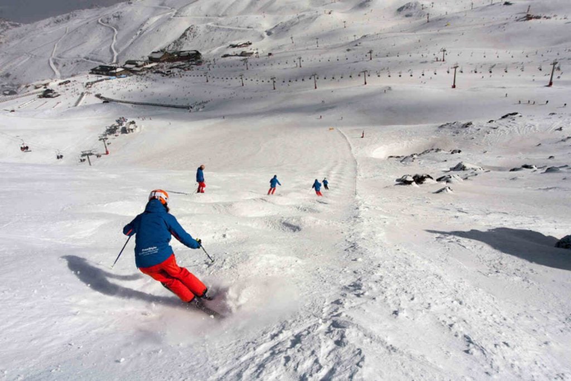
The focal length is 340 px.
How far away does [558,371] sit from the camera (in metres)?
3.72

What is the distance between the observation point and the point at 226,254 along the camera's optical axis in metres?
6.32

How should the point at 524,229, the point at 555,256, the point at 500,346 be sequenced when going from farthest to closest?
the point at 524,229 → the point at 555,256 → the point at 500,346

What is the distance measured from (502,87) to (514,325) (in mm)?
53844

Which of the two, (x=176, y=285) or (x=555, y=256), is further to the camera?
(x=555, y=256)

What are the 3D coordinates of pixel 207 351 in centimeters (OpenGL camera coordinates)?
(-90, -184, -389)

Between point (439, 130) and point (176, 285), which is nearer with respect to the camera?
point (176, 285)

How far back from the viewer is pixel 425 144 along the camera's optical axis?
32406mm

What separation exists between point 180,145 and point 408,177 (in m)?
29.3

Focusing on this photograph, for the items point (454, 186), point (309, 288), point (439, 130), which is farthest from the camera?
point (439, 130)

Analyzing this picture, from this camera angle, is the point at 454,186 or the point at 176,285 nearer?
the point at 176,285

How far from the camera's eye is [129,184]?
13844 millimetres

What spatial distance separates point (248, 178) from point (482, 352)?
17.4 m

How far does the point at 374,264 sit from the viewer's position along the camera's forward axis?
603cm

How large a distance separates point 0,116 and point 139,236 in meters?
62.3

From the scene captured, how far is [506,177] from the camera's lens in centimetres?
1830

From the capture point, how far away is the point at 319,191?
16.2m

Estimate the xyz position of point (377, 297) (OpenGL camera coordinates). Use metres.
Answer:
(1.31, -1.52, -4.81)

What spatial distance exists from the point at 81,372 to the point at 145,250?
5.34 feet

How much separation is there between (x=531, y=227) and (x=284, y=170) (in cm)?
1695

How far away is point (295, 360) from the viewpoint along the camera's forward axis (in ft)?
11.8

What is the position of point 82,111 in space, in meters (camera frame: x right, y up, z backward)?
(-40.95, 15.95, -68.31)

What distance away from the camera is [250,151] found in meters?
34.4
